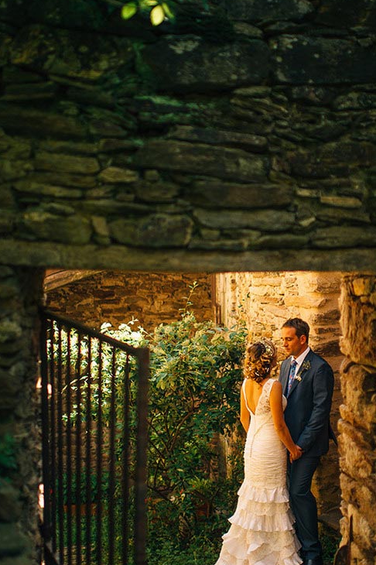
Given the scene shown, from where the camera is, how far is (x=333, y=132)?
9.75ft

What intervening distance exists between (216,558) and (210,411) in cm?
119

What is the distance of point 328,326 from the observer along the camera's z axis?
5296 mm

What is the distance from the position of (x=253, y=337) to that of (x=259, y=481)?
1574mm

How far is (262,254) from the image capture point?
9.59ft

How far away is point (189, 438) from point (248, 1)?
4.09 m

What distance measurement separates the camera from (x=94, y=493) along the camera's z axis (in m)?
6.03

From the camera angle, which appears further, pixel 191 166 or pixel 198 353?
pixel 198 353

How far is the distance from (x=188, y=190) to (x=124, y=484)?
48.5 inches

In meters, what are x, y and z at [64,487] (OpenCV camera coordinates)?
(-1.10, 1.83, 6.13)

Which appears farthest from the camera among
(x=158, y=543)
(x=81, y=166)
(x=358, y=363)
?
(x=158, y=543)

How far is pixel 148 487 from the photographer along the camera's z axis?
19.4 ft

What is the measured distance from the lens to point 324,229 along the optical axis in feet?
9.76

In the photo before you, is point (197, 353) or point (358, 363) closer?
point (358, 363)

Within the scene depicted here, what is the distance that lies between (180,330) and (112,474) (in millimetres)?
3628

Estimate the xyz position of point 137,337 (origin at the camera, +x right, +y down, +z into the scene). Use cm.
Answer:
(-46, 49, 615)

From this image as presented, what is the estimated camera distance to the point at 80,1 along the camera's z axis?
2727mm

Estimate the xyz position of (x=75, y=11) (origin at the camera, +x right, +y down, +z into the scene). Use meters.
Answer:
(-0.45, -1.10, 2.75)

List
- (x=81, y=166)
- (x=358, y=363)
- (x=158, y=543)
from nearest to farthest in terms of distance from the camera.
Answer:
(x=81, y=166)
(x=358, y=363)
(x=158, y=543)

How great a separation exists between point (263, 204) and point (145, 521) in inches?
54.0

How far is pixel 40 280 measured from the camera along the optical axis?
3.19m

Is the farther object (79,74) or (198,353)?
(198,353)

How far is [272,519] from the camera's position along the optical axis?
491cm
